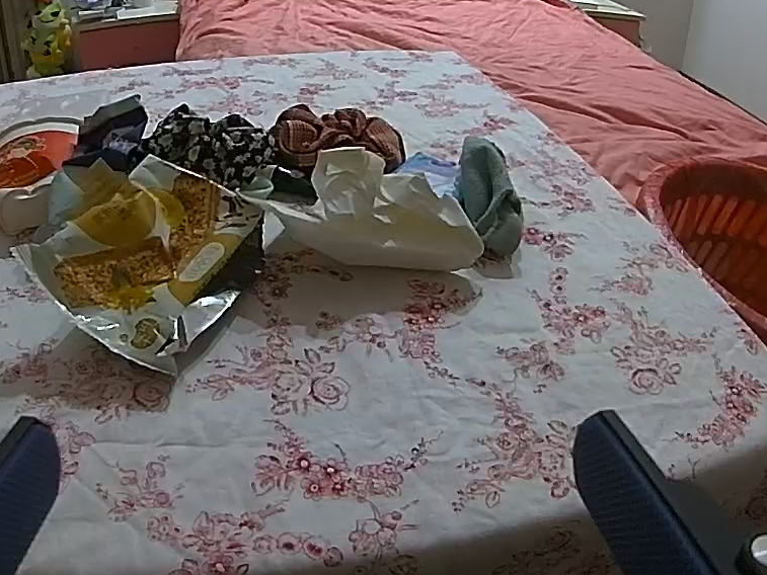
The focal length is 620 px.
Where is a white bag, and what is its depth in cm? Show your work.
Pixel: (371, 217)
Edges: (351, 265), (391, 174)
Span in the image = sqrt((391 - 351)^2 + (265 - 174)^2) = 99 px
Physical span: about 5.3 cm
Depth = focal length * physical span / span in the image = 620 * 5.3 / 99 = 33.2 cm
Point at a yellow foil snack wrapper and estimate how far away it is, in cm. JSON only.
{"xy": [129, 253], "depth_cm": 29.8}
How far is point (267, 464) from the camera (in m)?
0.229
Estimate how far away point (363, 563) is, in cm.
19.5
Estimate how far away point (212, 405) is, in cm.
25.2
